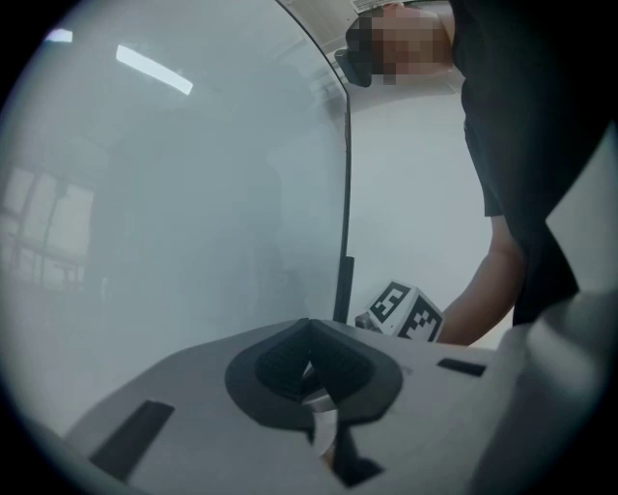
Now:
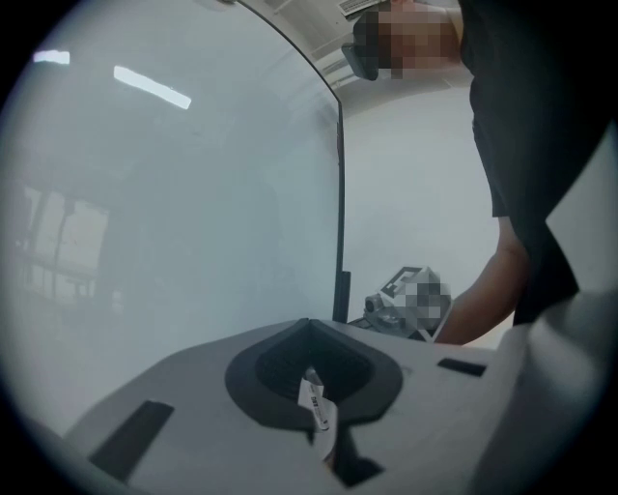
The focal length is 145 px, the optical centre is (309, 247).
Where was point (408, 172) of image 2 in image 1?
[408, 171]
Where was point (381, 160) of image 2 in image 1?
[382, 158]
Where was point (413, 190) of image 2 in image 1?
[412, 190]
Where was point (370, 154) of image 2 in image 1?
[371, 151]
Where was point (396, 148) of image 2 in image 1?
[397, 147]
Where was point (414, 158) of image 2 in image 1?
[415, 158]
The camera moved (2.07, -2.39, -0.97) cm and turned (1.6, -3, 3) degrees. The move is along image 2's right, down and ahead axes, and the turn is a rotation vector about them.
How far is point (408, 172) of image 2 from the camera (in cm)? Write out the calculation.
Match in image 1: (408, 171)
Lens distortion: too large to triangulate
Depth: about 75.3 cm
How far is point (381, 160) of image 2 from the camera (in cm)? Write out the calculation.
Match in image 1: (382, 158)
Lens distortion: too large to triangulate
Depth: about 86.9 cm
